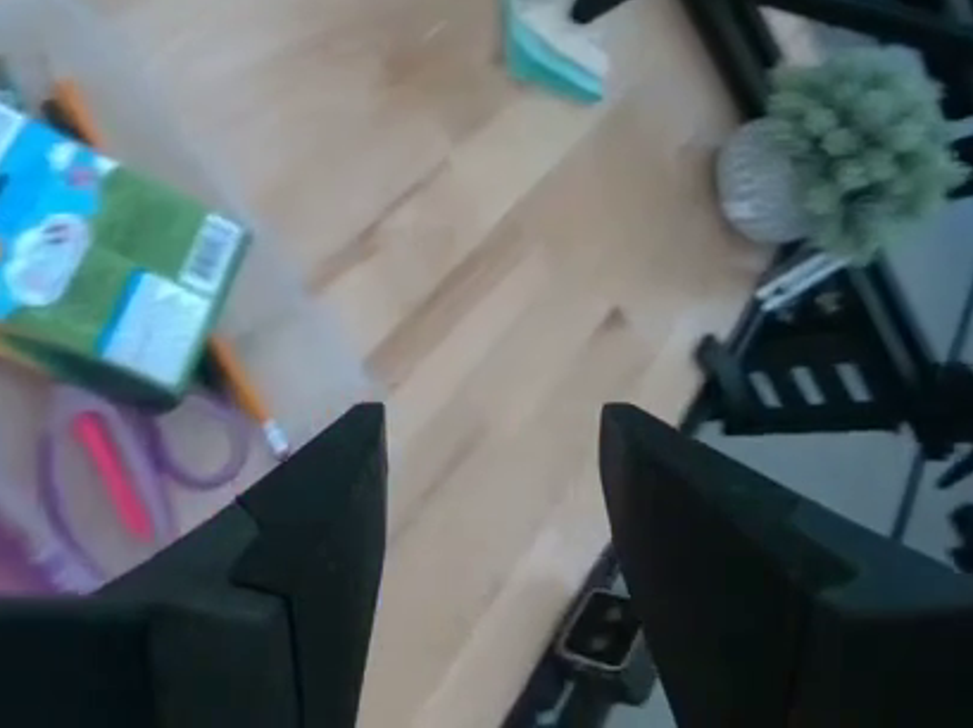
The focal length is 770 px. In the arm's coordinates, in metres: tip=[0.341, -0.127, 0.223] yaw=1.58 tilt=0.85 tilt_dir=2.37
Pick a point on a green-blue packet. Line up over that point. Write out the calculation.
Green-blue packet: pixel (29, 241)
Going straight down, the gripper lands at: (74, 462)
Gap right in the image ≈ -0.029 m
Gap up in the image ≈ 0.068 m
Image right, in the arm's axes = (cos(yaw), sin(yaw)) = (cos(1.58), sin(1.58)) = (-0.009, 1.000)
Image up, in the arm's axes = (-sin(yaw), cos(yaw)) = (-1.000, -0.009)
Move = gap right · image right + gap up · image up = -0.029 · (-0.009, 1.000) + 0.068 · (-1.000, -0.009) = (-0.068, -0.030) m
Target = tip + move = (0.341, -0.127) + (-0.068, -0.030) = (0.273, -0.157) m
Distance to move = √((-0.068)² + (-0.030)²) = 0.074 m
Lined up to begin with (within 0.02 m)? 0.074 ≥ 0.02, so no
